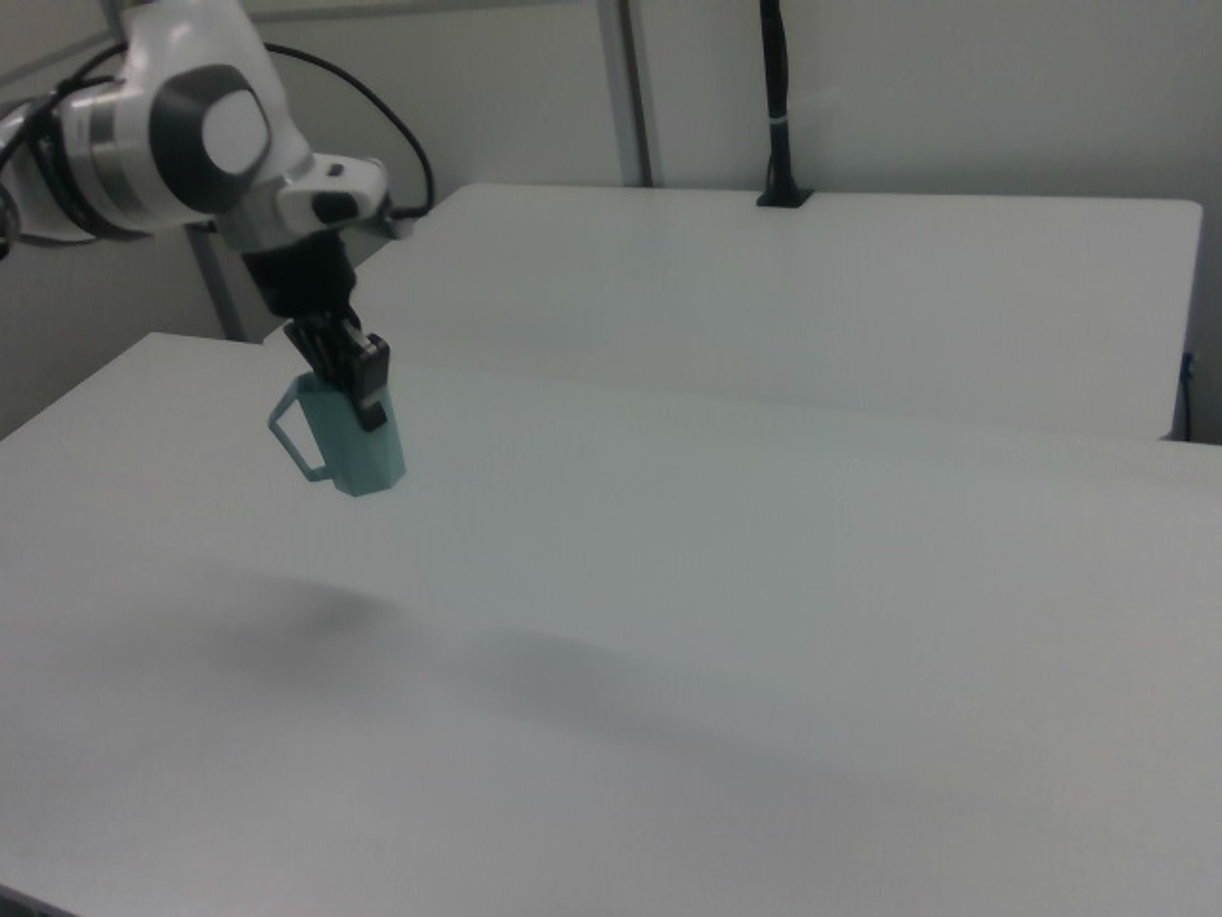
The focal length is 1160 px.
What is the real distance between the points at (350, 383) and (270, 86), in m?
0.241
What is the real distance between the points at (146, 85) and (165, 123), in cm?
3.5
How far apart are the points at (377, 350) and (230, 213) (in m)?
0.148
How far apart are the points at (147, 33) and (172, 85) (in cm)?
5.9
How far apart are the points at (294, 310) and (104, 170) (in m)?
0.189
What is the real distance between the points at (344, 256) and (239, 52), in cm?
17.1
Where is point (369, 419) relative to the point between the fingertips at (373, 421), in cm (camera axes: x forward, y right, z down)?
-1.6, 0.0, -0.1
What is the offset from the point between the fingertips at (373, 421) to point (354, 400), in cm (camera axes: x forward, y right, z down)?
-2.8, -1.0, -1.7
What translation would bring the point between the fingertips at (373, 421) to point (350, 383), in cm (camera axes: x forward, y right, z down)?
-4.5, -1.0, -3.0
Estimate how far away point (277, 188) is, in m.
0.840
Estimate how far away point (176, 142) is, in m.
0.727
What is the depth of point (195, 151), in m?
0.735
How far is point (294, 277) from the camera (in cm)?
88.0
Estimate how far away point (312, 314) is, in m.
0.925
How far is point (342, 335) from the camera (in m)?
0.911
